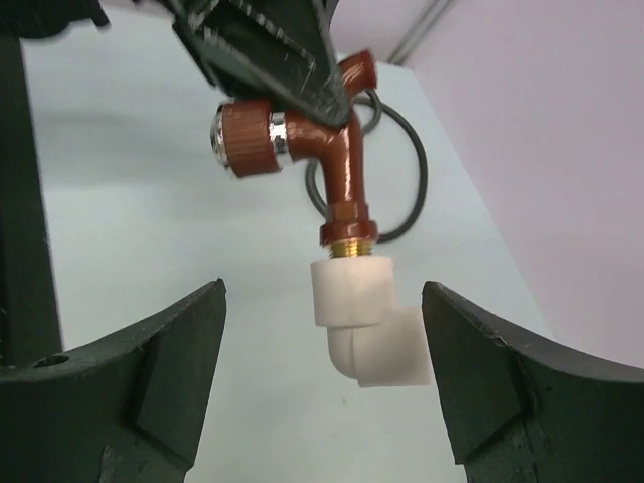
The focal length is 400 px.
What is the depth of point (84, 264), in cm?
36.9
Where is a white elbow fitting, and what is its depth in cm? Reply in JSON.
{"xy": [376, 337], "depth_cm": 16.2}
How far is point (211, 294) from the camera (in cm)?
12.9
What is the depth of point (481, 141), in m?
0.75
